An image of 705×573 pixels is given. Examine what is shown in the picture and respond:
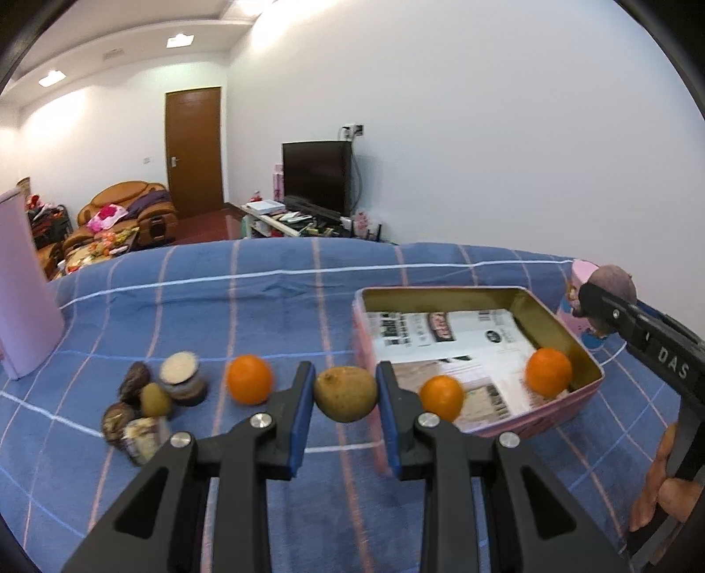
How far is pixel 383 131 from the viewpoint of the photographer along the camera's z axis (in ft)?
4.09

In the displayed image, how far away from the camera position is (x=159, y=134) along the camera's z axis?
8.649 ft

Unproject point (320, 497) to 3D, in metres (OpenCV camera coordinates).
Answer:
(-0.014, 0.115, 0.128)

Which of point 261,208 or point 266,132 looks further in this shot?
point 266,132

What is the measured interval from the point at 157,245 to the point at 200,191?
1.44m

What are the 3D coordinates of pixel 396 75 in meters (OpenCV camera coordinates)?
(0.272, -1.185, 1.027)

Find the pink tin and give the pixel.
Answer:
[588, 357]

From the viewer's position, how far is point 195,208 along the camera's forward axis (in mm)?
3553

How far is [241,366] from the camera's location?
180 mm

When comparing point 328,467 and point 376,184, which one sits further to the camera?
point 376,184

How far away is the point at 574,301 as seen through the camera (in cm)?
23.5

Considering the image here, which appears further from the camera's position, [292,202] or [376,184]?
[292,202]

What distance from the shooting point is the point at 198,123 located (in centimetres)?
294.8

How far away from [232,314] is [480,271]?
281 mm

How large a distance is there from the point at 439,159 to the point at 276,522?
132.5 centimetres

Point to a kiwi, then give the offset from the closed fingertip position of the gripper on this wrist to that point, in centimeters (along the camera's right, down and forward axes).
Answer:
(346, 393), offset (0.1, 0.1, -2.8)

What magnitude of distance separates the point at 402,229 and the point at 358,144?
599 mm

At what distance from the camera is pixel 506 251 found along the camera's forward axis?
0.32m

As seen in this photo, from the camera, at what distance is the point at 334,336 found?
0.25 metres
